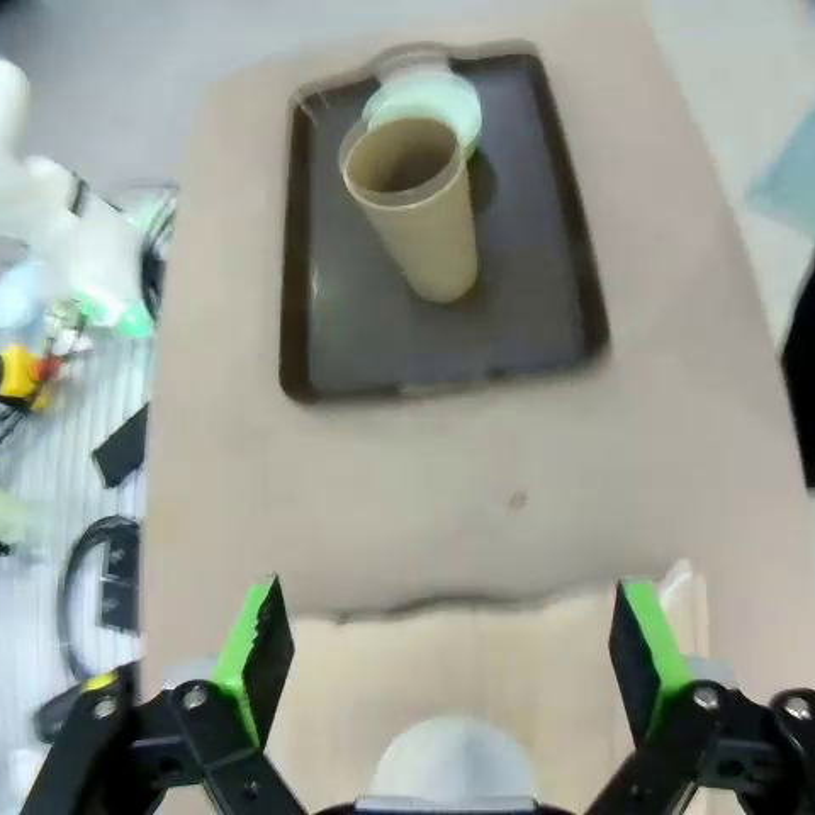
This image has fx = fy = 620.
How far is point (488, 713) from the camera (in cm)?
42.8
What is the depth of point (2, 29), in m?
2.744
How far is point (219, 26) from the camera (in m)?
2.096
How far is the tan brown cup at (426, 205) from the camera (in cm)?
43.8
